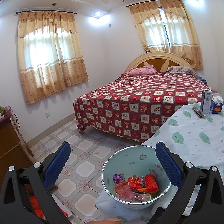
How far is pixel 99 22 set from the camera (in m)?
2.504

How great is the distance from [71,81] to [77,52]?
0.724 meters

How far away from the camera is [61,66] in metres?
1.821

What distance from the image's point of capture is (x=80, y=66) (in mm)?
2232

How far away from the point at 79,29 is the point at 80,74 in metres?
1.295

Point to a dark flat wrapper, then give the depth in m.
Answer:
[198, 112], 0.418 m

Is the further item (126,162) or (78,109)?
(78,109)

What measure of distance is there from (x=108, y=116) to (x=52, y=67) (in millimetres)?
1514

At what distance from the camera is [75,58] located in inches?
82.10

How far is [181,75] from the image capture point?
1592mm

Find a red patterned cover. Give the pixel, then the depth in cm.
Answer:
[144,103], 82.9 cm

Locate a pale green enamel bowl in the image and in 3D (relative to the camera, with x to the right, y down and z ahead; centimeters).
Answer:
[150,158], at (14.7, 17.7, 35.7)

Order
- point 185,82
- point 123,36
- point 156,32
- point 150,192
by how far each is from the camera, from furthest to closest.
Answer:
point 123,36, point 156,32, point 185,82, point 150,192

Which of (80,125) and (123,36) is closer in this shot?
(80,125)

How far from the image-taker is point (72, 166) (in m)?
1.022

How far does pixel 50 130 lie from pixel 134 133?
1646 millimetres

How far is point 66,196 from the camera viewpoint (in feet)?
2.179

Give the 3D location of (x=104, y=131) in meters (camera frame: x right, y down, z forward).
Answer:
(-0.087, 0.234, 1.283)

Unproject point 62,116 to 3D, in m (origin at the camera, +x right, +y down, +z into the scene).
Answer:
(-1.031, 0.090, 2.065)

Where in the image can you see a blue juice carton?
[216,105]

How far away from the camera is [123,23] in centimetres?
220.9

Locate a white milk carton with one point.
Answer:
(206, 102)
